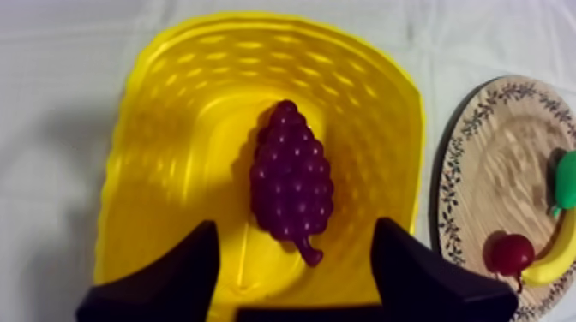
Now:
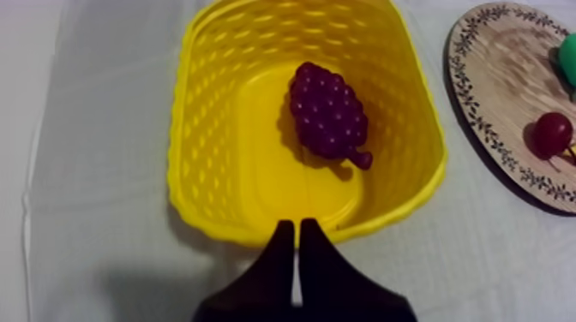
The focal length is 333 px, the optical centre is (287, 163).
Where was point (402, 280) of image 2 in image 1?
out of view
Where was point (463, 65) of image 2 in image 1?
[461, 151]
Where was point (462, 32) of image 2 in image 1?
[478, 106]
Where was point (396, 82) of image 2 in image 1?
[381, 192]
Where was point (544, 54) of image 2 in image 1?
[546, 154]
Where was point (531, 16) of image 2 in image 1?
[553, 106]
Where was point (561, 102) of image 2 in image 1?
[536, 213]
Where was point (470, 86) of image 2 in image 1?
[457, 179]
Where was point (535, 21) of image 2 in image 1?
[554, 113]
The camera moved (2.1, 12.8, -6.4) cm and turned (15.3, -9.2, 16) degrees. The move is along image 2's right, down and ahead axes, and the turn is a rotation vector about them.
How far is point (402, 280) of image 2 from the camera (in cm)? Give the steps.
Same point in image 1: out of view, so can't triangulate
Depth ≈ 28.5 cm
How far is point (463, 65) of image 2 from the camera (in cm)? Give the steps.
Same point in image 1: (461, 151)
Lens distortion: too large to triangulate
Depth ≈ 35.0 cm
